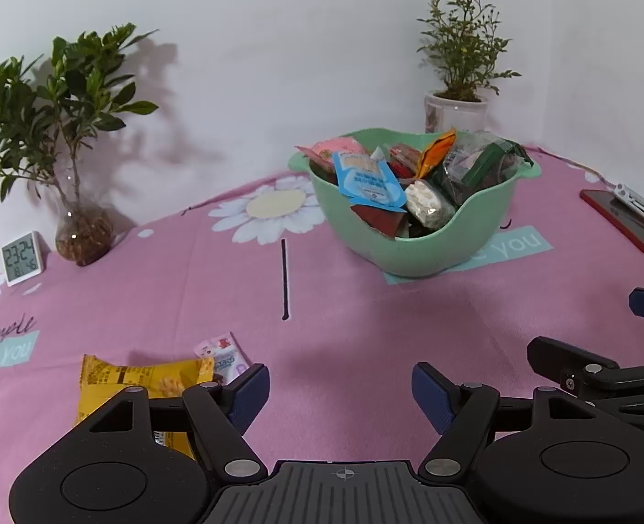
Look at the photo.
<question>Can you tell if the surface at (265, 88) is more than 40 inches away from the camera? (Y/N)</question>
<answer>N.</answer>
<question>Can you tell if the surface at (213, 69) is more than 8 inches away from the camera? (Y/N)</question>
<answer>Y.</answer>
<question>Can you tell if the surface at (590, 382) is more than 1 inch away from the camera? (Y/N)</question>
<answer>Y.</answer>
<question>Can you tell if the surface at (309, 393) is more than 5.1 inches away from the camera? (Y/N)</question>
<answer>Y.</answer>
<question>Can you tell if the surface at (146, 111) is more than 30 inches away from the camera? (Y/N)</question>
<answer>N.</answer>
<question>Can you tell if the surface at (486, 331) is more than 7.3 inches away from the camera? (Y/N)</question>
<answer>Y.</answer>
